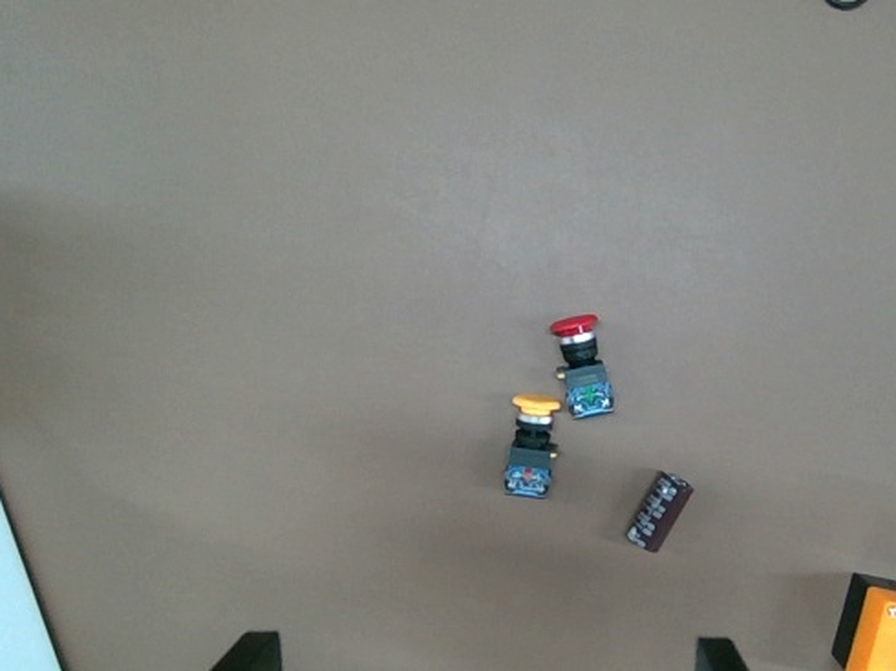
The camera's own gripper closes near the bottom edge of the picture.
In the wrist view, how should the gripper be shifted to sit in line with the red-capped button?
1: 4 centimetres to the right and 7 centimetres down
2: 4 centimetres to the left and 7 centimetres down
3: 4 centimetres to the left and 7 centimetres up
4: 4 centimetres to the right and 7 centimetres up
4
What's the approach-axis offset to the red-capped button from the fingertips?
1: 40 centimetres
2: 184 centimetres
3: 19 centimetres
4: 86 centimetres
1
